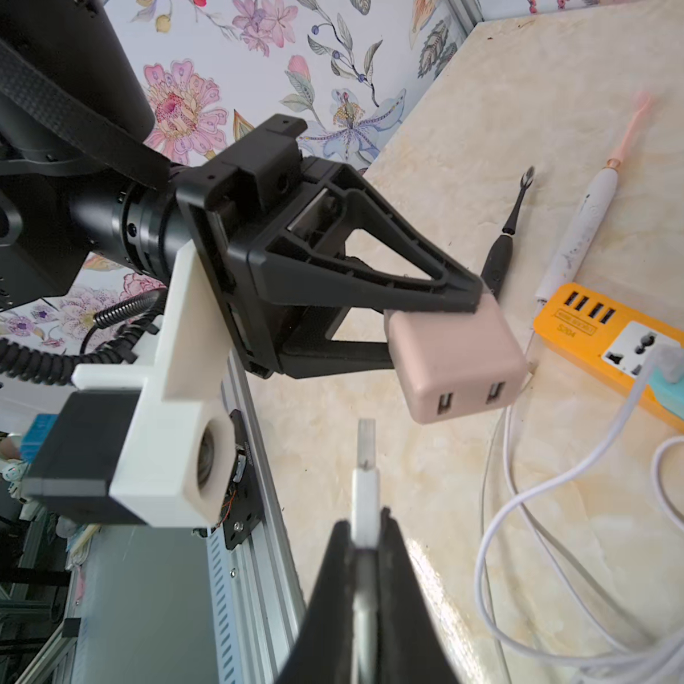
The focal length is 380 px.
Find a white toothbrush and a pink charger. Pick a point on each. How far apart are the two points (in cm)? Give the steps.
White toothbrush: at (578, 236), depth ≈ 34.0 cm
Pink charger: at (461, 364), depth ≈ 12.5 cm
Difference across the image ≈ 18.2 cm
Depth difference = 34.0 − 12.5 = 21.5 cm
Distance = √(difference across the image² + depth difference²) = √(18.2² + 21.5²) = 28.2 cm
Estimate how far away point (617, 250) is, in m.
0.331
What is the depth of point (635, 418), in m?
0.274
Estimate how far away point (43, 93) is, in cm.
12.0
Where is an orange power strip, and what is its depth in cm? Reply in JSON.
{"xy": [590, 329], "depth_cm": 29.0}
